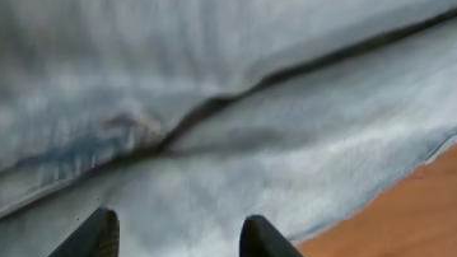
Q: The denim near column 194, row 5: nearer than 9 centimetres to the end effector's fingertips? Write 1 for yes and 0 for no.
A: 0
